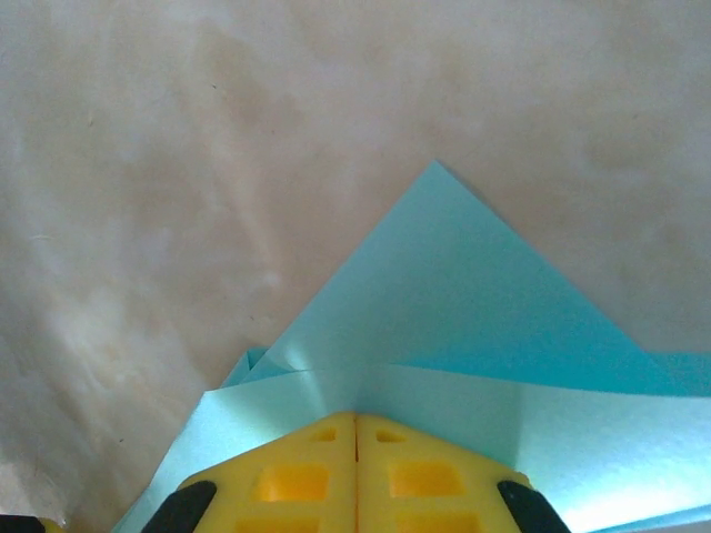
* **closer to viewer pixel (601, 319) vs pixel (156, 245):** Pixel (601, 319)
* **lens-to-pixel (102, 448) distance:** 12.9cm
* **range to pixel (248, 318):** 10.0cm
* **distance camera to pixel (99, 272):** 11.7cm
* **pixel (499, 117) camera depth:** 7.3cm
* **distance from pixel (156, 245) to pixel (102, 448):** 6.8cm
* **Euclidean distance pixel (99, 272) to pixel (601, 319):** 11.9cm
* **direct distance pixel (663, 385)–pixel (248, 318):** 8.0cm
